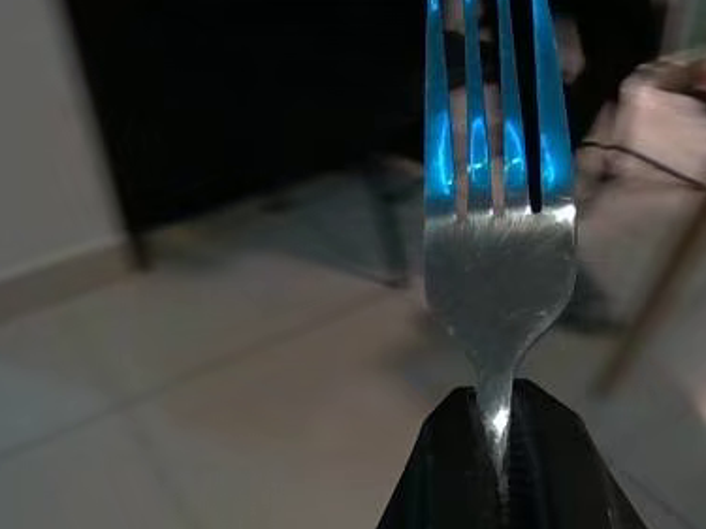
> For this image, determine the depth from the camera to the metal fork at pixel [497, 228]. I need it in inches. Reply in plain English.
Measured from the camera, the metal fork at pixel [497, 228] is 4.5 inches away.
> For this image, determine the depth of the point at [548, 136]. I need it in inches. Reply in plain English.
Measured from the camera, the point at [548, 136] is 4.7 inches away.
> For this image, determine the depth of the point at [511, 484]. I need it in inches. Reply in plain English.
Measured from the camera, the point at [511, 484] is 3.2 inches away.
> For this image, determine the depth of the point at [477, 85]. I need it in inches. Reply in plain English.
Measured from the camera, the point at [477, 85] is 5.3 inches away.
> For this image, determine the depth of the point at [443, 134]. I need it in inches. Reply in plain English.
Measured from the camera, the point at [443, 134] is 5.1 inches away.
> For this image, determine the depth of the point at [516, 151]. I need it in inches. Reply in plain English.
Measured from the camera, the point at [516, 151] is 4.7 inches away.
